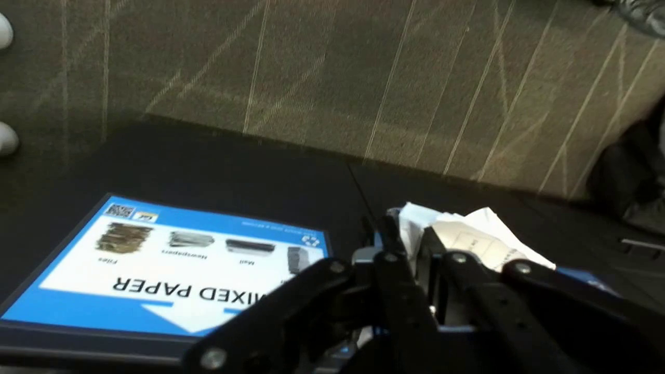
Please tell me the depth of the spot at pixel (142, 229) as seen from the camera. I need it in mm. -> 433
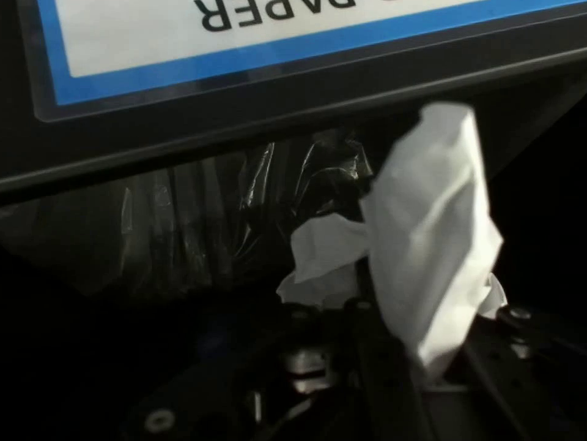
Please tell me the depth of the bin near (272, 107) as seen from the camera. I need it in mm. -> 175
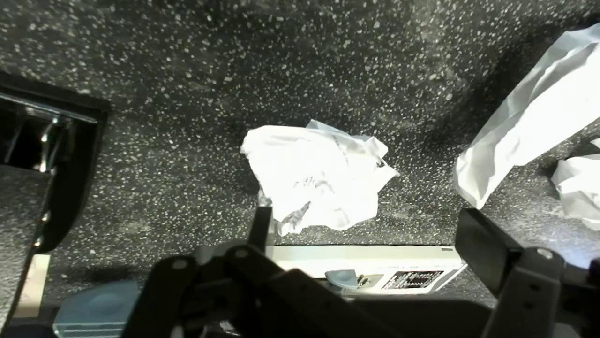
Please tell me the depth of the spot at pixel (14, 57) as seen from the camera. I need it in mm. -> 170
